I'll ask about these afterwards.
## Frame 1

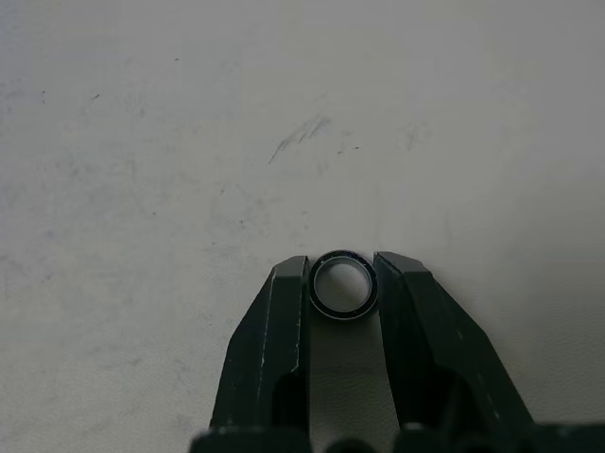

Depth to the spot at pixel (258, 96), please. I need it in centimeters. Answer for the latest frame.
13.2
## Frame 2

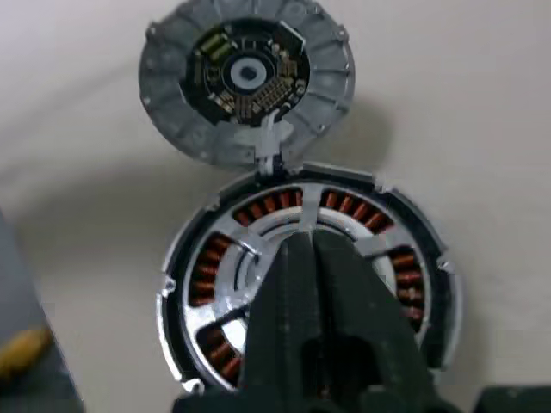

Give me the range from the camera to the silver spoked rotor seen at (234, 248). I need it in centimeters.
11.4
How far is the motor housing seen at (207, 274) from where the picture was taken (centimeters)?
11.2
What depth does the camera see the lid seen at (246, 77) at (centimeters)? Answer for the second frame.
13.3
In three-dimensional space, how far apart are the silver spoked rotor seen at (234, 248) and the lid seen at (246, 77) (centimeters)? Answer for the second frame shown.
6.7
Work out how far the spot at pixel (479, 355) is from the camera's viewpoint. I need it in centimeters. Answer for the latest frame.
11.5
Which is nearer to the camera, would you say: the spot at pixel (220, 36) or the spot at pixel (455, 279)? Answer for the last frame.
spot at pixel (455, 279)
